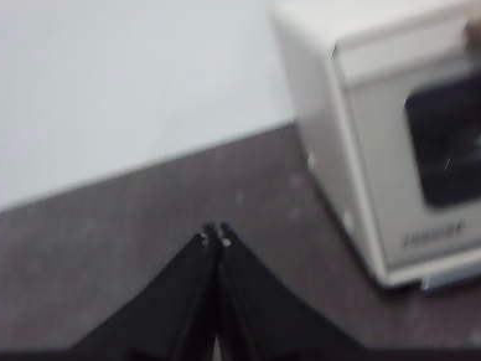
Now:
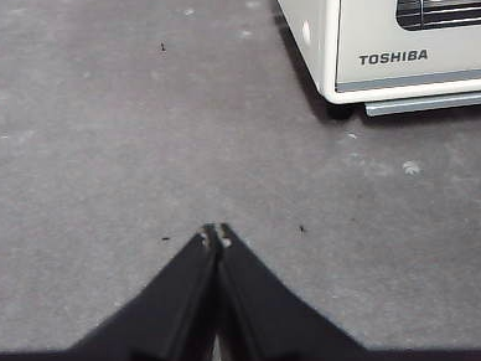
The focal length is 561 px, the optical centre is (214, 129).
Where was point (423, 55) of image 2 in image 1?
[460, 226]
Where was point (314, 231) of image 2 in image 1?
out of view
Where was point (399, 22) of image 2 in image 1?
[430, 203]
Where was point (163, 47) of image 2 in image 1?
hidden
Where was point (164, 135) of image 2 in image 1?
hidden
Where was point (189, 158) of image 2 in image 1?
hidden
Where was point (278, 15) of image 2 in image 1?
[320, 190]
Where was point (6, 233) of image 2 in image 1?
out of view
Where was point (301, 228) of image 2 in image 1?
out of view
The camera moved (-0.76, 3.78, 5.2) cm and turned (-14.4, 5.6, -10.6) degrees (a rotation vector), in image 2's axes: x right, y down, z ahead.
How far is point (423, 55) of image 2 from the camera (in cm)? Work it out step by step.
Match in image 1: (460, 226)
Lens distortion: small
With the camera's turn undone = (460, 226) rotated by (14.4, -5.6, 10.6) degrees = (385, 120)
Parallax in y = 120 - 55 = 65 px
Pixels from centre = 120 - 129 = -9 px
Depth = (focal length * move down - pixels from centre * move ahead) / parallax = (561 * 3.78 - (-9) * 5.2) / 65 = (2120.58 - (-46.8)) / 65 = 2167.38 / 65 = 33.3 cm
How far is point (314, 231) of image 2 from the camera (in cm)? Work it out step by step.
Match in image 1: out of view, so can't triangulate
Depth by eye ≈ 29.3 cm
